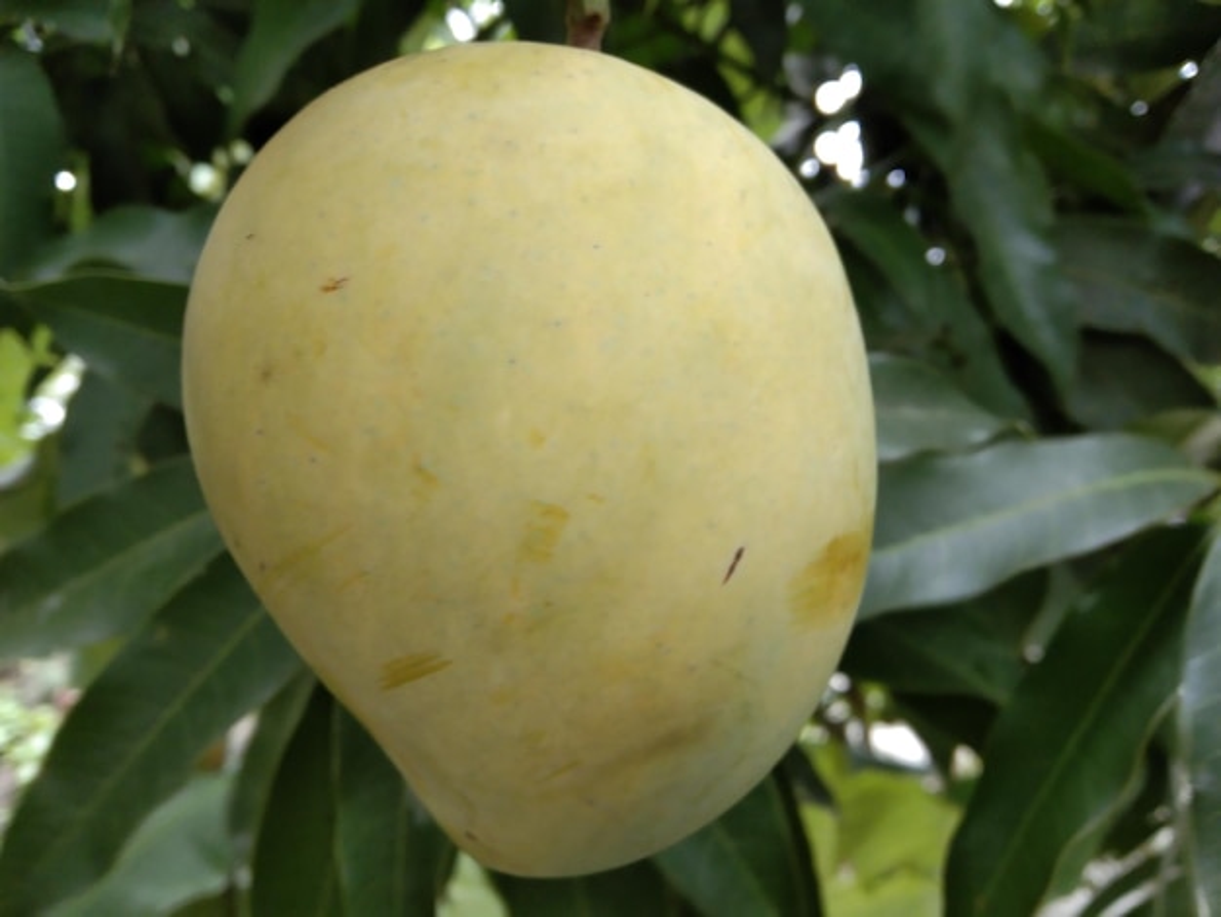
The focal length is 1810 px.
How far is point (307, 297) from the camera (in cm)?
23.3
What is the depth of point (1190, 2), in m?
0.40
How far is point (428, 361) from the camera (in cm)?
22.6
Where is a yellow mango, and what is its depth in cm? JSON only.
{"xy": [541, 441], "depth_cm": 22.3}
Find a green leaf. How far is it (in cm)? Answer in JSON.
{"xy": [1017, 512], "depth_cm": 33.6}
